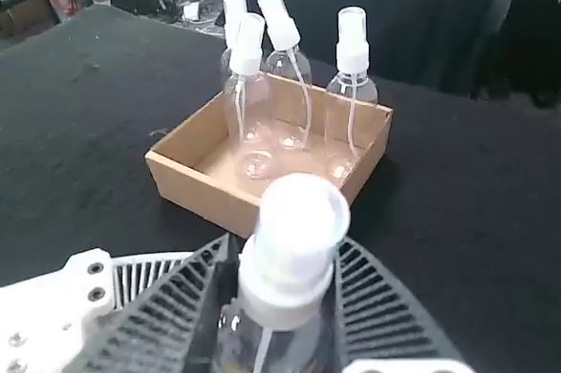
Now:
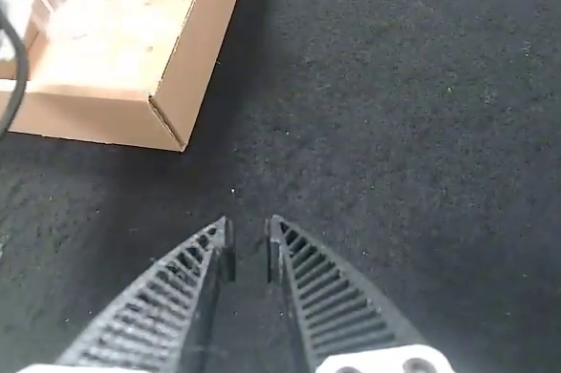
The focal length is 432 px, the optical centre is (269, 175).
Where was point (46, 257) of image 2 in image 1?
hidden
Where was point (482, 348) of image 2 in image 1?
out of view
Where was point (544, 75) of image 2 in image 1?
out of view
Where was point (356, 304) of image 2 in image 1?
on the gripper
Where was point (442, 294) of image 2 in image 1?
out of view
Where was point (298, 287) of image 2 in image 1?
on the gripper
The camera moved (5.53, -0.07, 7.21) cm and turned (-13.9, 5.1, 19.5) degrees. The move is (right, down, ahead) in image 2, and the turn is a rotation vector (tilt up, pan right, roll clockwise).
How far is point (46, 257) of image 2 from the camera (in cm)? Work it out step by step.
In image 1: hidden, so can't triangulate
Depth ≈ 22.8 cm
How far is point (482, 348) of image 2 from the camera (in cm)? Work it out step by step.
In image 1: out of view, so can't triangulate
Depth ≈ 17.0 cm
